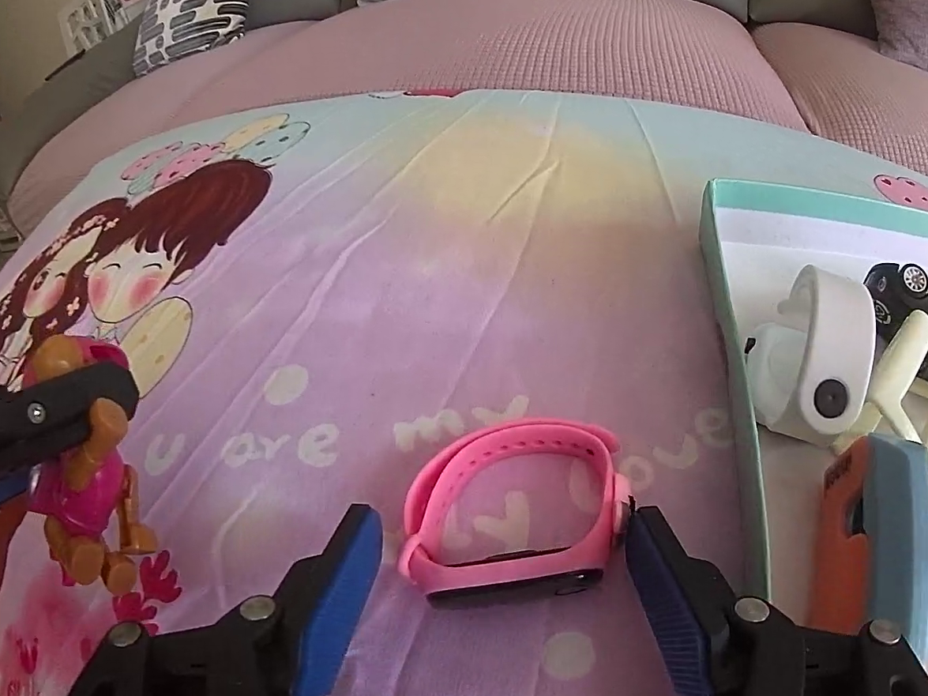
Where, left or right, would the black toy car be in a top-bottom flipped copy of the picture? Right.
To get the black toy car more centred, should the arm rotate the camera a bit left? No.
